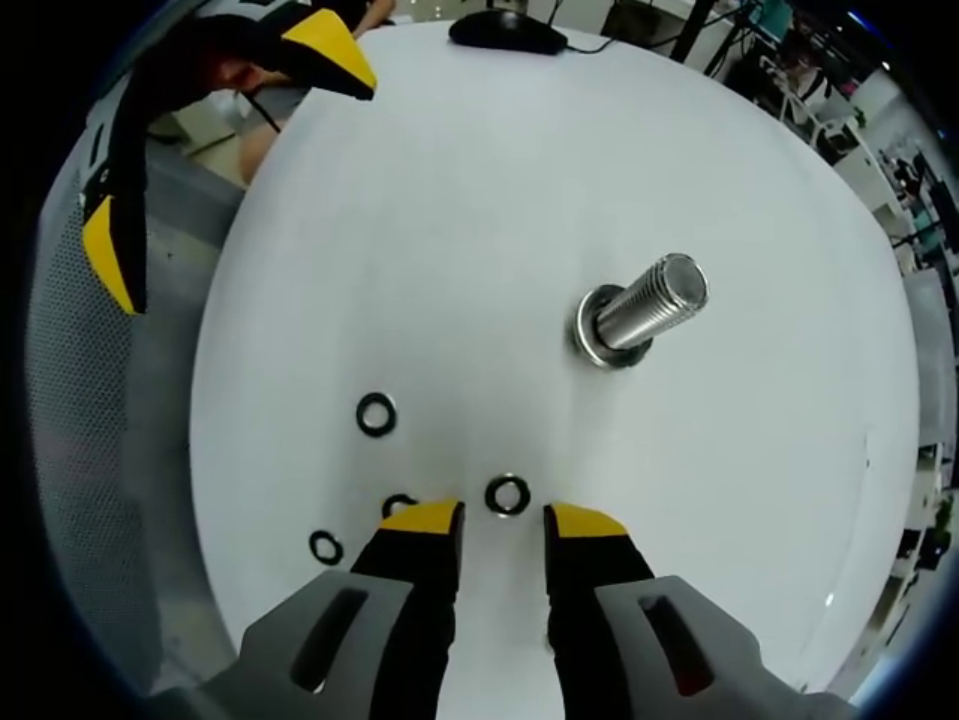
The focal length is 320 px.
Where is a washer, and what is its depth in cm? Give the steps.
Pixel: (507, 492)
Opposite edges: (484, 495), (531, 495)
Size in pixels = 531 − 484 = 47 px
Actual size ≈ 2.0 cm
Depth = focal length × actual size ÷ size in pixels = 320 × 2.0 ÷ 47 = 13.6 cm
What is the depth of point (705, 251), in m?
0.15
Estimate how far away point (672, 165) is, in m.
0.16
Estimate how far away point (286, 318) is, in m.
0.14
